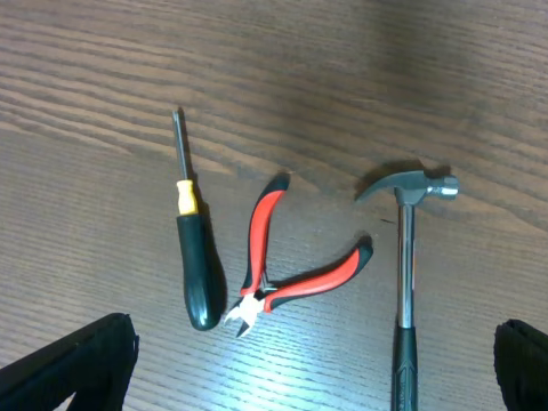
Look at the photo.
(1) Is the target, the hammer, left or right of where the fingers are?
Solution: Right
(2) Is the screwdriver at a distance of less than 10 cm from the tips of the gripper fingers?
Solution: No
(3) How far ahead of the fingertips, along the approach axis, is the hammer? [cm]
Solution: Approximately 15 cm
